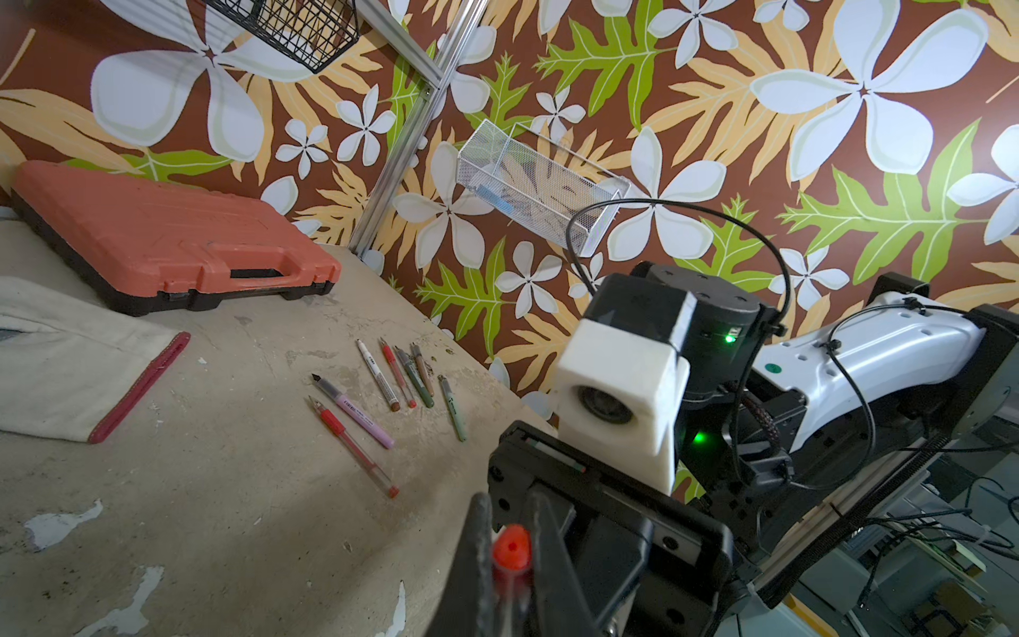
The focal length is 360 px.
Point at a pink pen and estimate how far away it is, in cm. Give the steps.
Position in the image: (324, 383)
Endpoints: (314, 374), (392, 447)
Size in pixels = √((392 − 314)² + (447 − 374)²) = 107 px
Real size ≈ 12.1 cm
Distance from the camera = focal length × real size ÷ size in pixels = 360 × 12.1 ÷ 107 = 40.7 cm
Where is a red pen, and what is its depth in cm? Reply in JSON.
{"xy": [387, 352], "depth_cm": 53.6}
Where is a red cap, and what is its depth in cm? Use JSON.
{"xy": [511, 551], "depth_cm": 7.3}
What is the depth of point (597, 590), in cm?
11.9
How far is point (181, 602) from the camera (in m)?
0.213
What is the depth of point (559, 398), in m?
0.114
